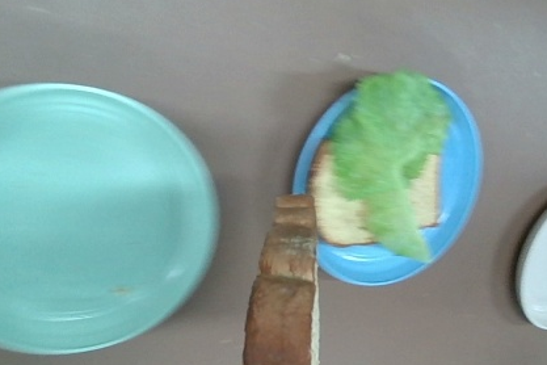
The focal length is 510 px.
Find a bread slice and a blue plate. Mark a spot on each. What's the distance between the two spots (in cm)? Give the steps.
Bread slice: pixel (341, 219), depth ≈ 46.8 cm
Blue plate: pixel (55, 208), depth ≈ 36.3 cm
Gap in the image plane ≈ 21.1 cm
Depth gap = 46.8 - 36.3 = 10.5 cm
Straight-line distance = √(gap in the image plane² + depth gap²) = √(21.1² + 10.5²) = 23.6 cm
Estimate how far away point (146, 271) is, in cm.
40.8
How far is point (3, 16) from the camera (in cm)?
31.7
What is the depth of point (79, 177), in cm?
36.2
